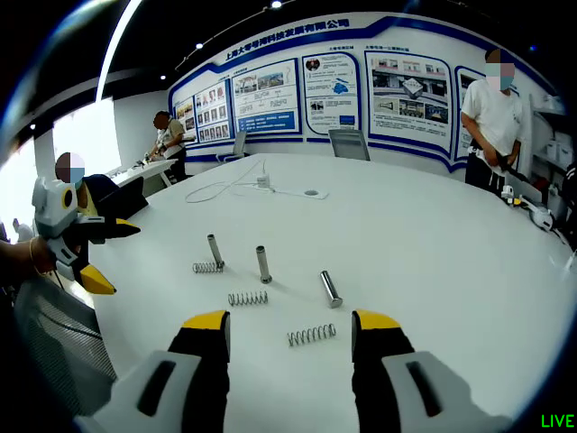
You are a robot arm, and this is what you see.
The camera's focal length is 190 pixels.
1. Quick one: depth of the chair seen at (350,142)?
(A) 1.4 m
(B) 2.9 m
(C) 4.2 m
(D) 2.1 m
(A)
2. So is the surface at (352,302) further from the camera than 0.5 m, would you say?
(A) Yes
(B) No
(B)
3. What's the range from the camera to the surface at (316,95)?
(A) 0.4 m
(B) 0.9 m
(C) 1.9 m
(C)
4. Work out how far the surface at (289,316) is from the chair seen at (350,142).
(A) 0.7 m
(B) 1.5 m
(B)
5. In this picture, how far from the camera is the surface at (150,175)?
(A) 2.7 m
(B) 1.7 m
(B)
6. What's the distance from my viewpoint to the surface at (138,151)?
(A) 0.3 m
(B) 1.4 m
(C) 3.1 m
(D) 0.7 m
(C)
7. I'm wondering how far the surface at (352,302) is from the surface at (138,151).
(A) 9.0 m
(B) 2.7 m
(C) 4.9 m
(C)
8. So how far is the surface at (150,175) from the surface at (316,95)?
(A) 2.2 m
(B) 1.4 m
(A)
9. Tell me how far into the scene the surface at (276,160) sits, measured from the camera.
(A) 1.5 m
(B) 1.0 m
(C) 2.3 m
(B)
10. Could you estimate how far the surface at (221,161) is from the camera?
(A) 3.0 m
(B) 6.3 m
(A)
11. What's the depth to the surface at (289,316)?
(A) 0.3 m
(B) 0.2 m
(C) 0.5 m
(B)
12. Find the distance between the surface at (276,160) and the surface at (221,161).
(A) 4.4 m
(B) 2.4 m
(B)
